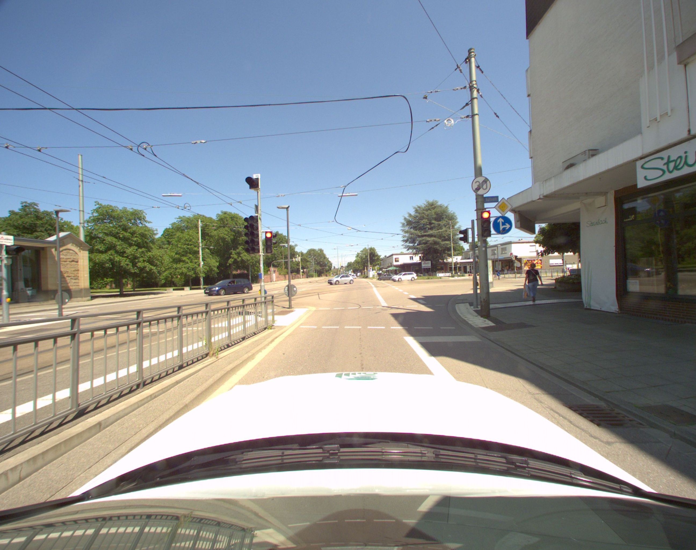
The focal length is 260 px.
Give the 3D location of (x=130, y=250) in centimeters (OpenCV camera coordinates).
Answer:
(-2132, -217, 2493)

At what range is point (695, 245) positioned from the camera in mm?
7031

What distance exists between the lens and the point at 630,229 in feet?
23.2

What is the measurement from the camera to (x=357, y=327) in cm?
746

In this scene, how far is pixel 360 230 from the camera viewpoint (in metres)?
24.6

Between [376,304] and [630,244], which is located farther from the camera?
[376,304]

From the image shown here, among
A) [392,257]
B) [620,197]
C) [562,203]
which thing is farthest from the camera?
[392,257]

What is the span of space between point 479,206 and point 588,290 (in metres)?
4.03

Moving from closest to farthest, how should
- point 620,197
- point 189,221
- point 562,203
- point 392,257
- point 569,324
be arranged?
point 569,324 < point 620,197 < point 562,203 < point 189,221 < point 392,257

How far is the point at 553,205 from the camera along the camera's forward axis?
8542 millimetres

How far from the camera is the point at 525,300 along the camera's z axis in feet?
35.9

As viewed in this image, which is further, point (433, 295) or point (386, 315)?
point (433, 295)

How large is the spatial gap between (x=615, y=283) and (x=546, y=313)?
1772mm

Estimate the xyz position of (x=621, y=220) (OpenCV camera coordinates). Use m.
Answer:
(7.10, -1.38, 6.89)

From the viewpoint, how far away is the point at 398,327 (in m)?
7.36

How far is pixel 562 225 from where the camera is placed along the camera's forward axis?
1368 centimetres

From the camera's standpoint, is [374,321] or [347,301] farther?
[347,301]

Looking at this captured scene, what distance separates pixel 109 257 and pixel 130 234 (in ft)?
11.9

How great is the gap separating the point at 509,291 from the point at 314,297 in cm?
1204

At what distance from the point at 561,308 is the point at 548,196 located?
12.1 ft

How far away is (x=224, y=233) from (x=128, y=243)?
18.9m

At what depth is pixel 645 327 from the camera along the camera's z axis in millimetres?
5478

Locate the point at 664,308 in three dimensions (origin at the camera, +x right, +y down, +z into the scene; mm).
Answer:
(7189, 811, 6008)
